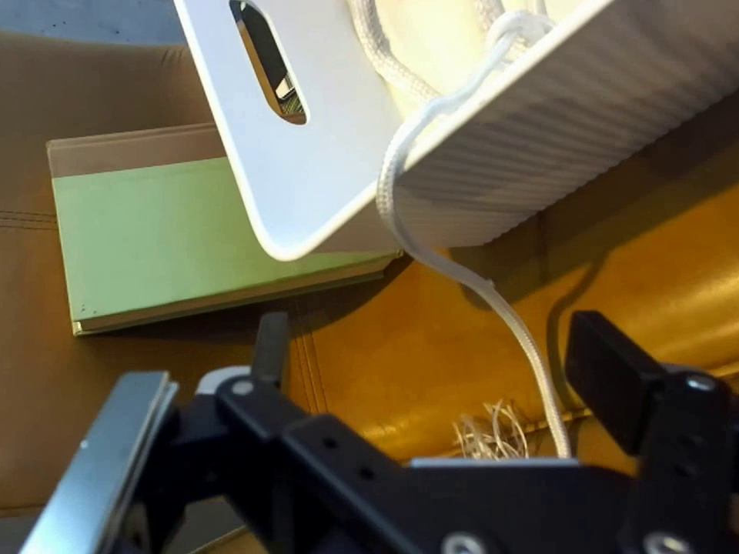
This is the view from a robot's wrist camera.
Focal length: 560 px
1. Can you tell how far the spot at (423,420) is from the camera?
37.1cm from the camera.
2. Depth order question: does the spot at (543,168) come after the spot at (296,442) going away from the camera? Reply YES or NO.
YES
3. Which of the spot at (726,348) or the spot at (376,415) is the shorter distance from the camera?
The nearer one is the spot at (726,348).
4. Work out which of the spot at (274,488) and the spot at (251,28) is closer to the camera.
The nearer one is the spot at (274,488).
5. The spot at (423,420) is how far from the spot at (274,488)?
Best guess: 27.9cm.
